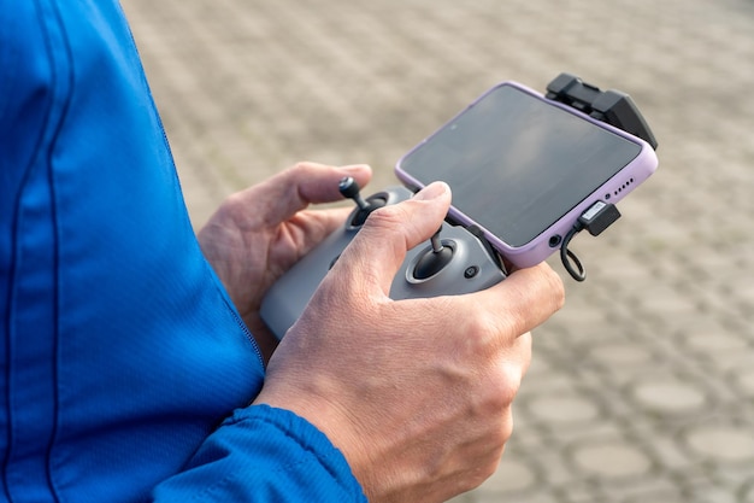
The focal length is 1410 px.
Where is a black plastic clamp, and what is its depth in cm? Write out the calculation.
Pixel: (601, 105)
Endpoints: (552, 81), (657, 140)
Apparent span = √((657 − 552)² + (140 − 81)²) = 120 px
True span ≈ 5.8 cm
Distance = focal length × true span / apparent span = 1410 × 5.8 / 120 = 68.2 cm
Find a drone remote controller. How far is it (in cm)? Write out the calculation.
Pixel: (470, 240)
Endpoints: (264, 316), (651, 132)
Apparent span = √((651 − 264)² + (316 − 132)²) = 429 px
True span ≈ 20.1 cm
Distance = focal length × true span / apparent span = 1410 × 20.1 / 429 = 66.1 cm
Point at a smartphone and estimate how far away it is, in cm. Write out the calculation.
Pixel: (525, 169)
Endpoints: (395, 169), (655, 167)
Apparent span = √((655 − 395)² + (169 − 167)²) = 260 px
True span ≈ 12.6 cm
Distance = focal length × true span / apparent span = 1410 × 12.6 / 260 = 68.3 cm
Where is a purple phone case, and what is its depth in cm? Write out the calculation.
Pixel: (566, 220)
Endpoints: (405, 183), (655, 169)
Apparent span = √((655 − 405)² + (183 − 169)²) = 250 px
True span ≈ 11.4 cm
Distance = focal length × true span / apparent span = 1410 × 11.4 / 250 = 64.3 cm
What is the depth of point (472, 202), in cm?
68.7
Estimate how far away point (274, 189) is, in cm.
77.8
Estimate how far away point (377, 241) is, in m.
0.598
